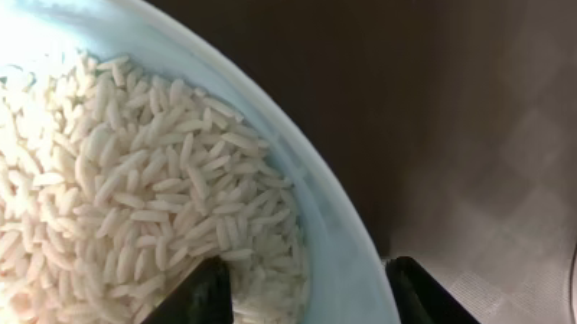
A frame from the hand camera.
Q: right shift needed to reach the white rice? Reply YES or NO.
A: NO
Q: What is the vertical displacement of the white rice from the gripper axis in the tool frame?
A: Up 0.022 m
